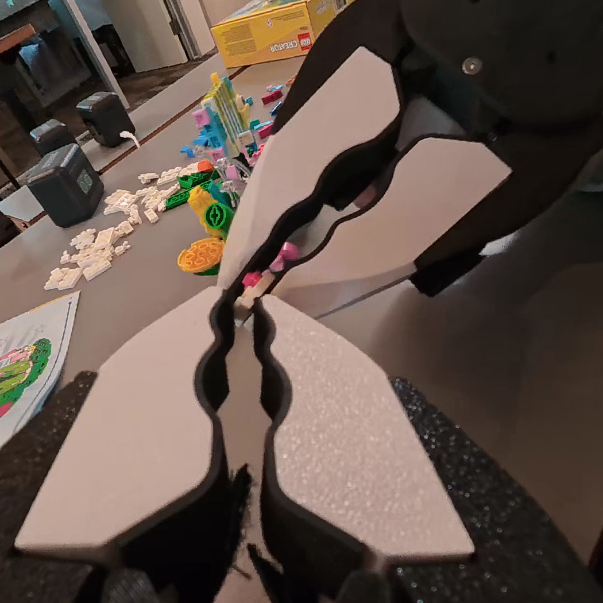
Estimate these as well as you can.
Need the camera-distance difference: the bench at pixel [437, 377] minus point [178, 532].
Options: 5.8 inches | 3.4 inches
5.8 inches
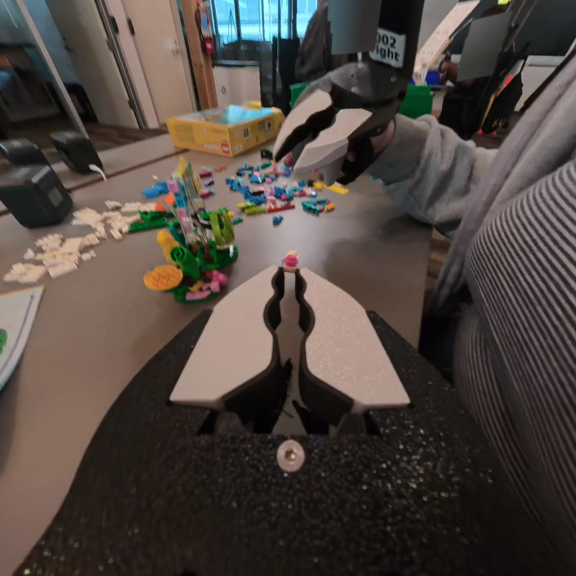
Need the camera-distance difference: point [234, 225] minus the pink stud at pixel [290, 261].
Options: 8.7 inches | 3.6 inches | 13.4 inches | 5.6 inches
8.7 inches
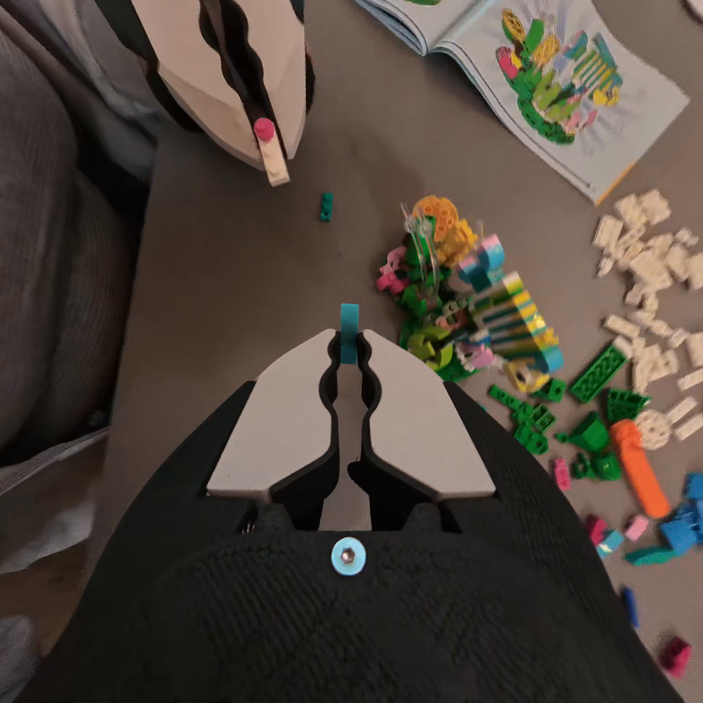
Need the camera-distance difference: the open instruction booklet at pixel [551, 76] minus the pink round stud at pixel [263, 127].
Options: 3.0 inches | 5.1 inches
5.1 inches
